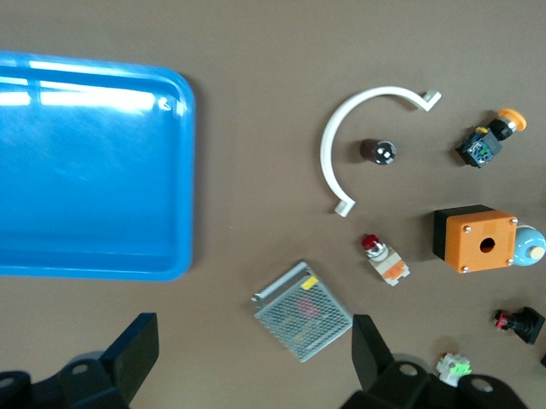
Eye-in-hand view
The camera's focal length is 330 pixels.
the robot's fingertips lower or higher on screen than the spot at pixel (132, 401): higher
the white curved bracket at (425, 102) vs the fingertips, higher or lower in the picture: higher
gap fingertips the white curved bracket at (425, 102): 14.7 inches
